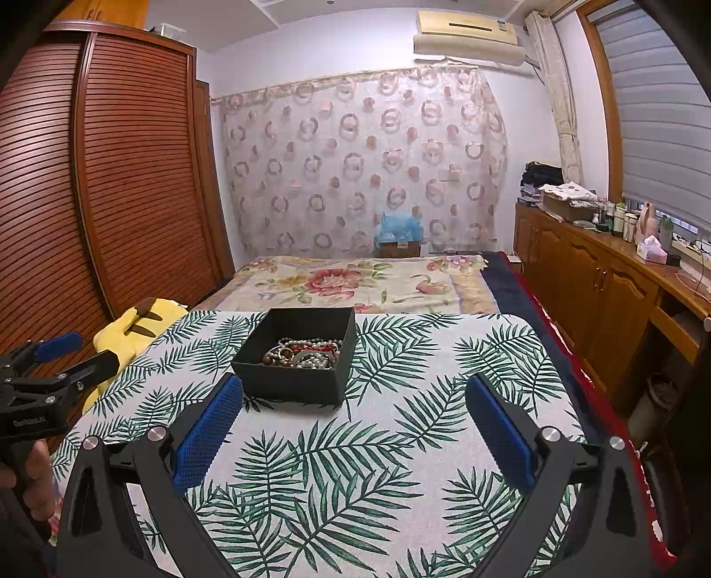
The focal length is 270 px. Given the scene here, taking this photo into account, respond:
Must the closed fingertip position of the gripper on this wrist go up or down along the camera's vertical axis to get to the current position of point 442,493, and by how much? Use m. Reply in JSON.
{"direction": "down", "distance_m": 0.132}

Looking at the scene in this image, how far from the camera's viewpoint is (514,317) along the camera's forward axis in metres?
0.40

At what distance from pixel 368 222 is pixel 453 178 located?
780mm

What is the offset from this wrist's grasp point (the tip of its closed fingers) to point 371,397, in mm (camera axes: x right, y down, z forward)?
(19, 76, 173)

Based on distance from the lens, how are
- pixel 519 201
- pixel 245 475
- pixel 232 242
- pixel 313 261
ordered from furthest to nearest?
1. pixel 232 242
2. pixel 519 201
3. pixel 313 261
4. pixel 245 475

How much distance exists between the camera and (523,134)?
1.58 m

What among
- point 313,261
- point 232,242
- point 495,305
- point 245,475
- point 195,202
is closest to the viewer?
point 245,475

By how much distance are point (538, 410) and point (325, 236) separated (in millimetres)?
2143

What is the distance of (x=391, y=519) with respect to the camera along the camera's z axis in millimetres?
172

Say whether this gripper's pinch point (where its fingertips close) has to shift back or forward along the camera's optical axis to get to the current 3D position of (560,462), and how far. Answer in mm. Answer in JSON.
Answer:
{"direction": "back", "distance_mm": 82}

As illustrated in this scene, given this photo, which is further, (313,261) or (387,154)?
(387,154)

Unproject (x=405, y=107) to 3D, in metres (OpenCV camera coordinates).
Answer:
(0.392, -1.459, 1.678)

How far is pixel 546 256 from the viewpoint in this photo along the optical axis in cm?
148.5

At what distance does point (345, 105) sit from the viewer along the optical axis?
5.639 ft

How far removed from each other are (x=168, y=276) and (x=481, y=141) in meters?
2.22

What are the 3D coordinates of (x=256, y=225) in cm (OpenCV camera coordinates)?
(-86.1, -66.1, 224.7)

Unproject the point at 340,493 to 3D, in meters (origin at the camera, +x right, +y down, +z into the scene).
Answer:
(-0.012, 0.171, 0.199)

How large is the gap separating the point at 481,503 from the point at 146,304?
910mm

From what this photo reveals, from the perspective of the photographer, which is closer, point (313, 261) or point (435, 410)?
point (435, 410)

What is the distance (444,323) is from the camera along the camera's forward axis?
0.41m

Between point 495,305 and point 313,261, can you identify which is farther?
point 313,261

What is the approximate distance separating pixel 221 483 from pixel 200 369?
8.23 inches

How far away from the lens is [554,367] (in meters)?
0.29

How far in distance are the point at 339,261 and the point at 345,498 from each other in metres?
1.38

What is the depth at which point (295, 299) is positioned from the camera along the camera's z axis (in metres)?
1.20

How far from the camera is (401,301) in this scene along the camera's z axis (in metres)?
1.10

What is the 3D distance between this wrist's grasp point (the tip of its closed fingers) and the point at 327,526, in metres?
0.16
